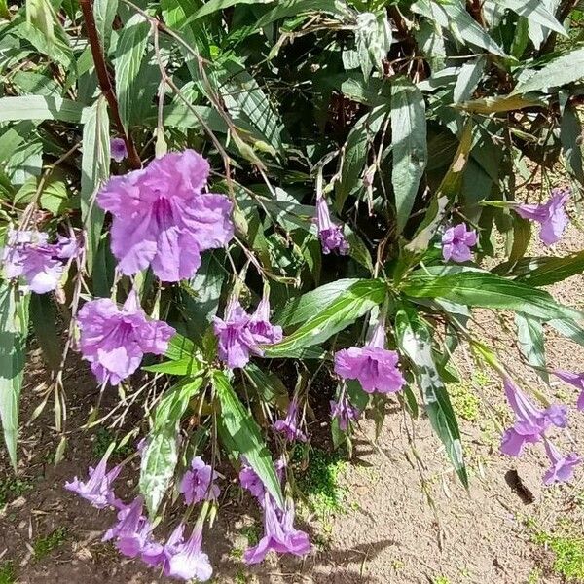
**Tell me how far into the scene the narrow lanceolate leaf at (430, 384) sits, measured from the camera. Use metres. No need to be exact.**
0.49 metres

